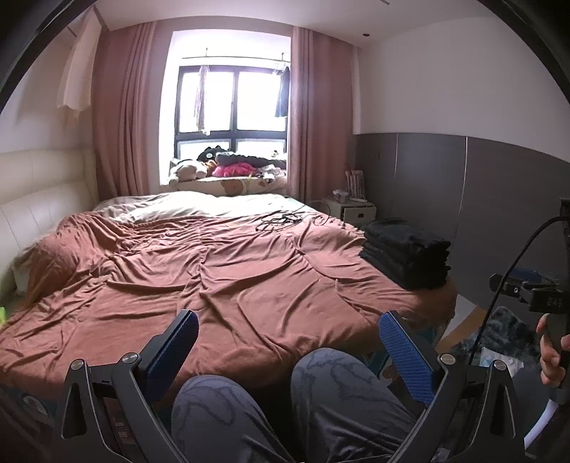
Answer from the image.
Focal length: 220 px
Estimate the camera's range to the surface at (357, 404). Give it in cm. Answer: 24.5 centimetres
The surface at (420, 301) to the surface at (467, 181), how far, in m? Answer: 1.192 metres
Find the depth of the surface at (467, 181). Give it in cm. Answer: 109.1 centimetres
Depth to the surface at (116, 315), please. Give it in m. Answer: 0.433 metres
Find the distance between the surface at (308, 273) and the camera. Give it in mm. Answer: 708 millimetres
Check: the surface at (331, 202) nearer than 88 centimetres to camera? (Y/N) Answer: N
